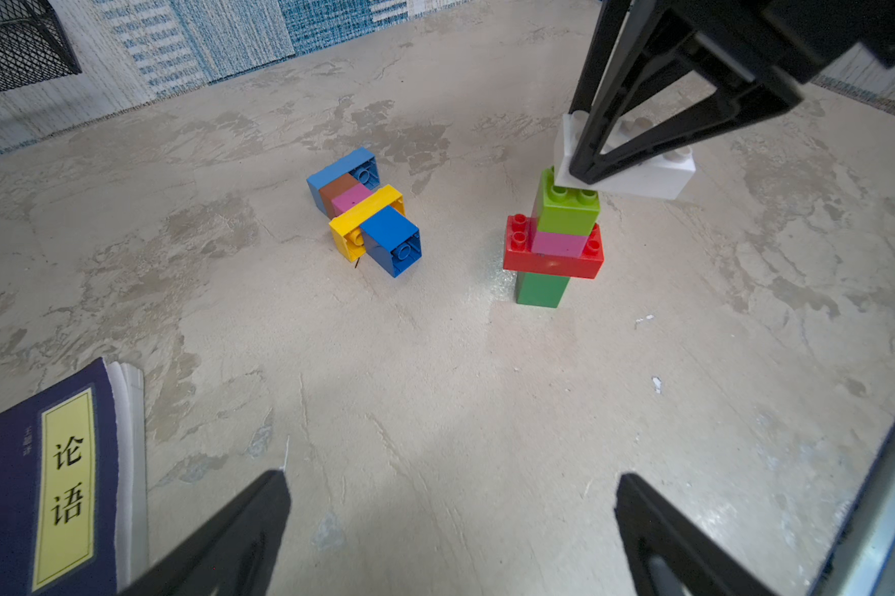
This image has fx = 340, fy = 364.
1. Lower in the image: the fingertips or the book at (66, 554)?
the book at (66, 554)
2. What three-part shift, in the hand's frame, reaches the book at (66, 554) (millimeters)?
left 194 mm / down 97 mm / forward 35 mm
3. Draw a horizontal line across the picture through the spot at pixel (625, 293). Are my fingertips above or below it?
below
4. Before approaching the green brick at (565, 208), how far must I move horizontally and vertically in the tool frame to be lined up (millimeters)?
right 59 mm / up 44 mm
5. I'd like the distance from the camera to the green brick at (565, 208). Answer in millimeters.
185 mm
